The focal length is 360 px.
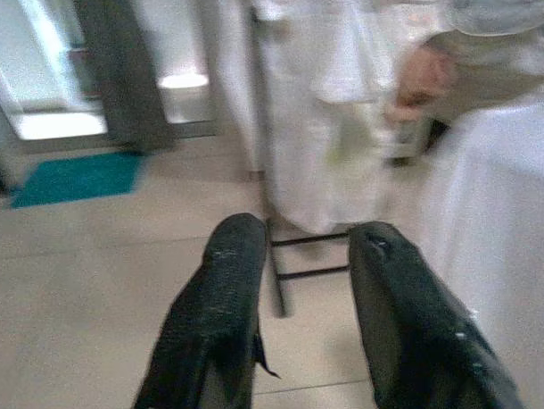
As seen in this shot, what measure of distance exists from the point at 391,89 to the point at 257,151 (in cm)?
33.3

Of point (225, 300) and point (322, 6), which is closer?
point (225, 300)

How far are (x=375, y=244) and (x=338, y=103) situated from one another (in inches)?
25.89

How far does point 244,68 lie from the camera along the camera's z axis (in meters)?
0.772

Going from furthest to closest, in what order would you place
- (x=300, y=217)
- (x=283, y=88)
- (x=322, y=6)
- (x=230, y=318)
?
(x=300, y=217)
(x=283, y=88)
(x=322, y=6)
(x=230, y=318)

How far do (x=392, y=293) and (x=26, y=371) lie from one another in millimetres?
1107

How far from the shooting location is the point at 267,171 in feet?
2.988

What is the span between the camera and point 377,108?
0.753 meters

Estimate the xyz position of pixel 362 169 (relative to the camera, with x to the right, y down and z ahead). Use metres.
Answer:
(0.216, -0.084, 0.858)

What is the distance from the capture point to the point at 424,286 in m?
0.065

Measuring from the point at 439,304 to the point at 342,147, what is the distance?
807 millimetres

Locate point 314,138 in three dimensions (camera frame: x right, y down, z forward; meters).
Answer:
(0.092, -0.142, 0.778)

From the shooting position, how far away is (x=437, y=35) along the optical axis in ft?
2.085

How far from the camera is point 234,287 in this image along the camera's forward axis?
6.5 cm

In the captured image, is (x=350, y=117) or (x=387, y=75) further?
(x=350, y=117)

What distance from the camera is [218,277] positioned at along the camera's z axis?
0.222 feet

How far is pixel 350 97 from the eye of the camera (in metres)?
0.672

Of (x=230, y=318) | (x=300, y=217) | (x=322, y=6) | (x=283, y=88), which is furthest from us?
(x=300, y=217)

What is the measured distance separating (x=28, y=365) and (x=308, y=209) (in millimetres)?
794

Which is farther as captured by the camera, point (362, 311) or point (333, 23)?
point (333, 23)

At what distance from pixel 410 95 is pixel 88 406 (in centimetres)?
96.2

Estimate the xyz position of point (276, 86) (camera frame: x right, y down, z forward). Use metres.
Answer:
(0.009, -0.253, 0.772)

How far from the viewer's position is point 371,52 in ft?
2.070
